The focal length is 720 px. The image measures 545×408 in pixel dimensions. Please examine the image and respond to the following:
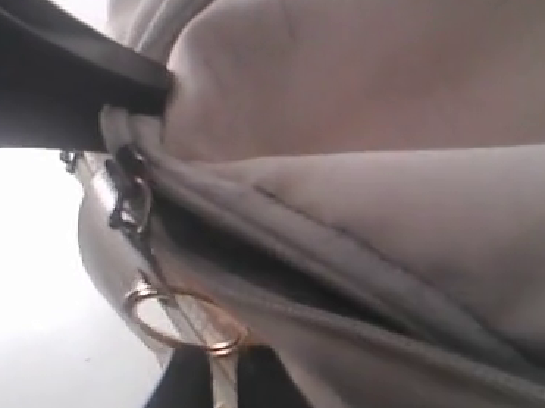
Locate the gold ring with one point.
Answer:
(132, 307)

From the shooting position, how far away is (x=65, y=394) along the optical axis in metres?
0.369

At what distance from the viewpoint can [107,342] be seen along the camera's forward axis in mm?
377

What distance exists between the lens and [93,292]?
0.404 metres

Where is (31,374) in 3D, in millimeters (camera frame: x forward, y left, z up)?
(386, 131, -93)

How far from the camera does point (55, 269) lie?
0.429 m

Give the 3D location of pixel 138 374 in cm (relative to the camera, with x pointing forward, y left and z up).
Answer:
(35.7, 6.7, -8.6)

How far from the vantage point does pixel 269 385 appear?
0.331 feet

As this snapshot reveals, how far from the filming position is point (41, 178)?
49.1 centimetres

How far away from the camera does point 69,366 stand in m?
0.379

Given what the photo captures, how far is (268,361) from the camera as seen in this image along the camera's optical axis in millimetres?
110
